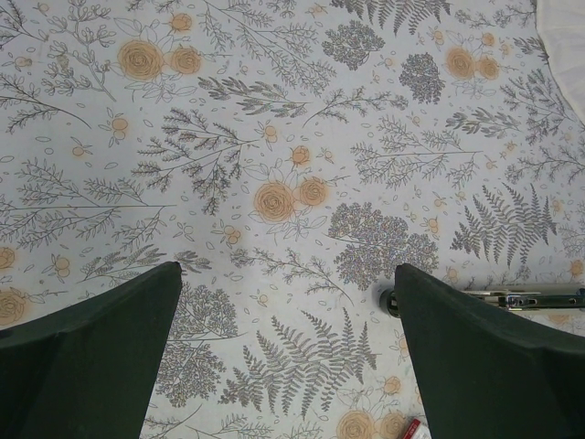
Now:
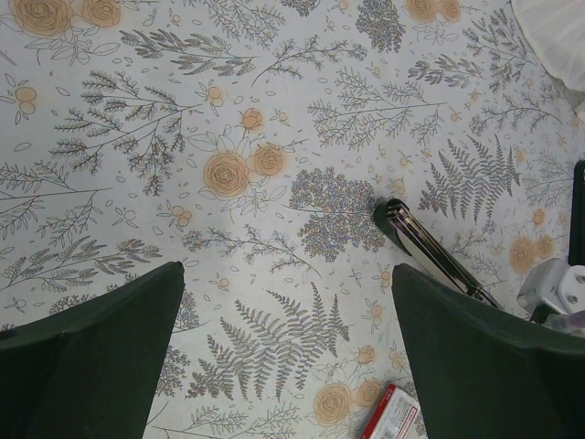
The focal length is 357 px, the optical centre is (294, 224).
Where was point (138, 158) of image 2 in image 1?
[201, 182]
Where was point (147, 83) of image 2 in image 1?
[215, 120]
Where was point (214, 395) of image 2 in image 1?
[244, 404]
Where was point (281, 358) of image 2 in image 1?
[310, 378]
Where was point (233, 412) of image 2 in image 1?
[260, 424]
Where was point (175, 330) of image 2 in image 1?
[215, 337]
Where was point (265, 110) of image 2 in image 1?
[313, 148]
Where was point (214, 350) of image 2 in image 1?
[248, 361]
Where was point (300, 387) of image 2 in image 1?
[325, 408]
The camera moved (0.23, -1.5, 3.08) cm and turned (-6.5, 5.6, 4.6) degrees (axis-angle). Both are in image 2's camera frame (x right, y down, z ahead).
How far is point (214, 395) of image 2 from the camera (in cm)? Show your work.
Same point in image 1: (244, 404)
Lens distortion: small
Corrected for the turn = (244, 404) rotated by (6.5, -5.6, -4.6) degrees = (224, 363)
Parallax in y = 363 - 395 = -32 px
Pixels from centre = 363 - 224 = 139 px
Depth = (focal length × move down - pixels from centre × move ahead) / parallax = (357 × (-1.5) - 139 × 3.08) / (-32) = (-535.5 - 428.12) / (-32) = -963.62 / (-32) = 30.1 cm
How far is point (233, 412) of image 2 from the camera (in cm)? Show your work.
Same point in image 1: (260, 424)
Lens distortion: small
Corrected for the turn = (260, 424) rotated by (6.5, -5.6, -4.6) degrees = (241, 379)
Parallax in y = 379 - 412 = -33 px
Pixels from centre = 379 - 224 = 155 px
Depth = (focal length × move down - pixels from centre × move ahead) / parallax = (357 × (-1.5) - 155 × 3.08) / (-33) = (-535.5 - 477.4) / (-33) = -1012.9 / (-33) = 30.7 cm
